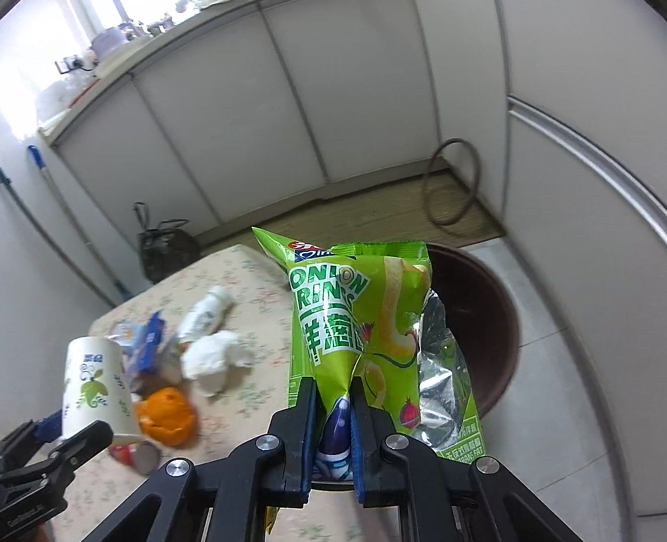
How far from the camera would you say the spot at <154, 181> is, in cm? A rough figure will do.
Approx. 82 cm
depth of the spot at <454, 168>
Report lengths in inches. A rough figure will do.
Approx. 35 in
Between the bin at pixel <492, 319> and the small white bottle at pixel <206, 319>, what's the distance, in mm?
Approx. 396 mm
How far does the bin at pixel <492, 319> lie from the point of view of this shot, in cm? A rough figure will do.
Approx. 33 cm
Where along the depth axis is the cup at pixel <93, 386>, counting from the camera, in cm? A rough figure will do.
Approx. 15 cm
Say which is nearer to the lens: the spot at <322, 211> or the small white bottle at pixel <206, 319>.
The small white bottle at pixel <206, 319>
